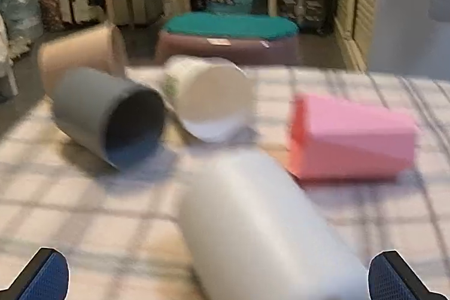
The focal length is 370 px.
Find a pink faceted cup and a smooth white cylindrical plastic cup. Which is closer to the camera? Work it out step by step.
Pink faceted cup: pixel (351, 139), depth ≈ 25.2 cm
Smooth white cylindrical plastic cup: pixel (267, 265), depth ≈ 14.3 cm
Comparison: 14.3 < 25.2
Answer: smooth white cylindrical plastic cup
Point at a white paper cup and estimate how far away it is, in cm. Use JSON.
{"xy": [210, 97], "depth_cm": 32.6}
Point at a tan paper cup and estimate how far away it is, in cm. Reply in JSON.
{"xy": [82, 52], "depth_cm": 38.0}
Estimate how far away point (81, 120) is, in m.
0.29
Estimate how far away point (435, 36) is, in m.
1.08
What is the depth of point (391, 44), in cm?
113.7
